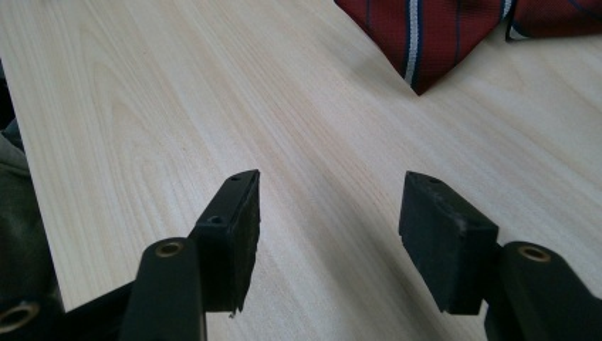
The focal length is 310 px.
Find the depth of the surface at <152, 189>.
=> 166 millimeters
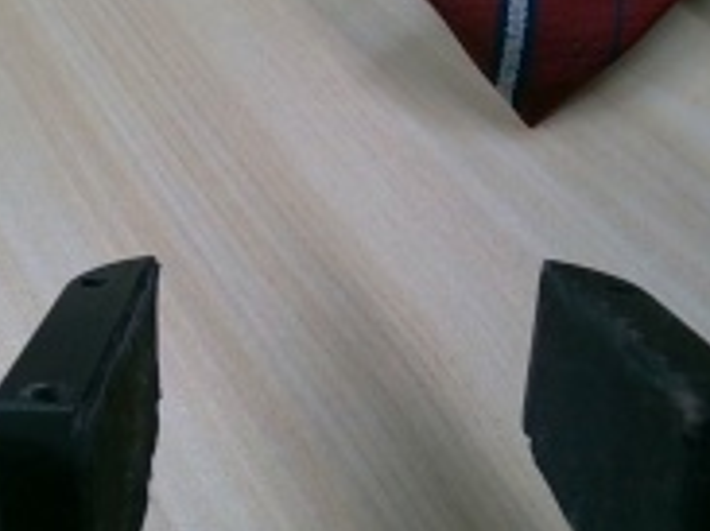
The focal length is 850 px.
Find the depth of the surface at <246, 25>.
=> 186 millimeters
